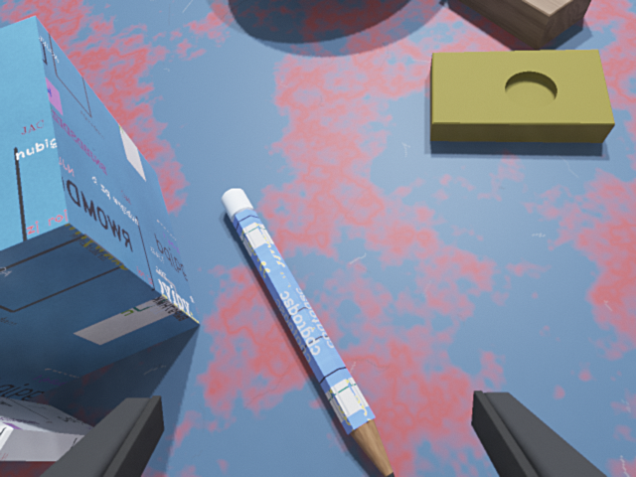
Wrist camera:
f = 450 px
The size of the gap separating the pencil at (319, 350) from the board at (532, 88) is 8.2 cm.
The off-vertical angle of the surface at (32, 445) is 0°.
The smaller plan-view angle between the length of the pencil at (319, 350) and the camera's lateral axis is 61°.
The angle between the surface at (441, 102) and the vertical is 90°.
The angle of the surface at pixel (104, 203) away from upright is 0°.
